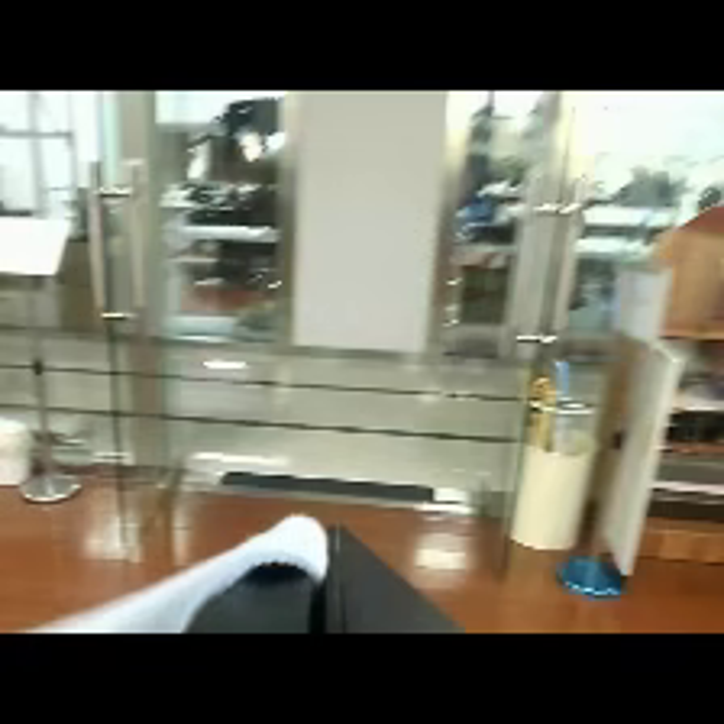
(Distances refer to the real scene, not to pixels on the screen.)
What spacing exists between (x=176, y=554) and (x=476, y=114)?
92.0 cm

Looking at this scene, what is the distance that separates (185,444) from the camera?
5.193 ft

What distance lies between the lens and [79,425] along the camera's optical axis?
150.8 centimetres

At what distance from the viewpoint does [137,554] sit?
122.9cm

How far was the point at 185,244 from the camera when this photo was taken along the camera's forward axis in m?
1.44

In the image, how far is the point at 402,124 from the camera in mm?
1339

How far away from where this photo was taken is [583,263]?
1.32 meters

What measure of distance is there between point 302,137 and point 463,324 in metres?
0.46

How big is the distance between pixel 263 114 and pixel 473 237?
0.45m

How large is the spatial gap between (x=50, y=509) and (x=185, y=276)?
51.2 centimetres

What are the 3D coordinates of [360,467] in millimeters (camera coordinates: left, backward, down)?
(-96, -1545, 135)

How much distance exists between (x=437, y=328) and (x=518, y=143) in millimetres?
358

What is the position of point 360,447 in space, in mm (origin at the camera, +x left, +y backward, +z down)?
(-95, -1533, 94)

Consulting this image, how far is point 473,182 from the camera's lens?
1340 mm

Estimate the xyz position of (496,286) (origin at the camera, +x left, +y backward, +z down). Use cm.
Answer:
(-34.0, -138.7, -21.8)

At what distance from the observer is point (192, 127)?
137.9cm

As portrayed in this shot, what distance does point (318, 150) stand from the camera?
54.11 inches

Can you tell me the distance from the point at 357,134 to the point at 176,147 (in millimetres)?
338
